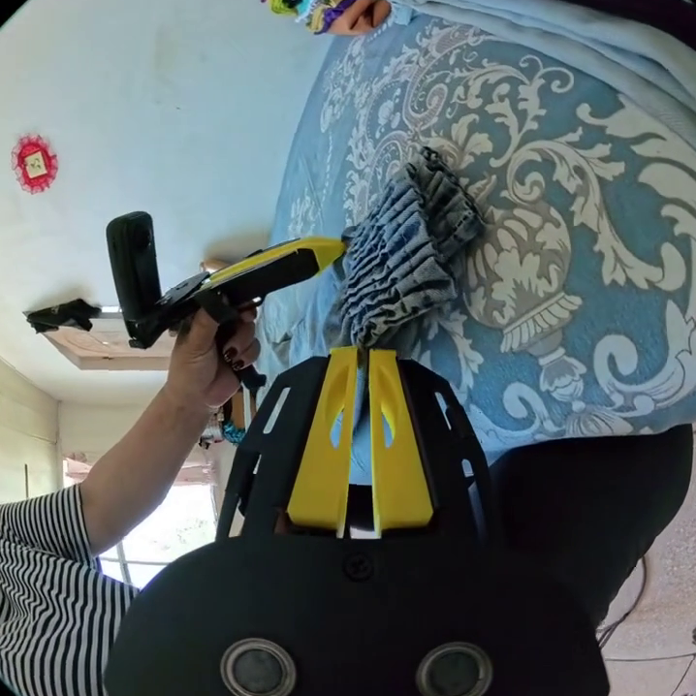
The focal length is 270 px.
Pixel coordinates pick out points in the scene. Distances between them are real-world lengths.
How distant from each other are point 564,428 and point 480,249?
0.369 ft

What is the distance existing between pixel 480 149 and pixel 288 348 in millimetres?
585

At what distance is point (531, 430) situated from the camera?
11.9cm

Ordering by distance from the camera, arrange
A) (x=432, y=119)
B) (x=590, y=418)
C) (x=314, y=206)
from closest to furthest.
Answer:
(x=590, y=418)
(x=432, y=119)
(x=314, y=206)

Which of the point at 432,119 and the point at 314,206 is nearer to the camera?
the point at 432,119

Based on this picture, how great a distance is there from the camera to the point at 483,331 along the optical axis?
14.6 centimetres

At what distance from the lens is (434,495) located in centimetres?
6.1

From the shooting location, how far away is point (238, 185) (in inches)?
37.67

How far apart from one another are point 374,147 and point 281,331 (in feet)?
2.322

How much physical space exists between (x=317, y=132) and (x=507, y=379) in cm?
70.8

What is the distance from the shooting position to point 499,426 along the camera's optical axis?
135mm

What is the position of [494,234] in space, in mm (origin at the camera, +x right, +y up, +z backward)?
(85, 67, -137)

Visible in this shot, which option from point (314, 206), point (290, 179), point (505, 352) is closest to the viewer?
point (505, 352)

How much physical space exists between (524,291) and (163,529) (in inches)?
180.00

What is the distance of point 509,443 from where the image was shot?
0.440ft

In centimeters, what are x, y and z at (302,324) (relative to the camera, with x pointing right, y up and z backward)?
(-8.9, 4.7, -52.9)

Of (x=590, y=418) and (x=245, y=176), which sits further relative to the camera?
(x=245, y=176)

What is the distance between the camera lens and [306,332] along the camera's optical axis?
49.7 cm

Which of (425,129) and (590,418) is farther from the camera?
(425,129)

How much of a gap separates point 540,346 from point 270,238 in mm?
1317

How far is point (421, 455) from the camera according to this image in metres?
0.071

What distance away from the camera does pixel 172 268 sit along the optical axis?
1285mm

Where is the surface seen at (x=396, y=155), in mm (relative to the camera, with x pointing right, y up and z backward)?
(49, 201, -241)
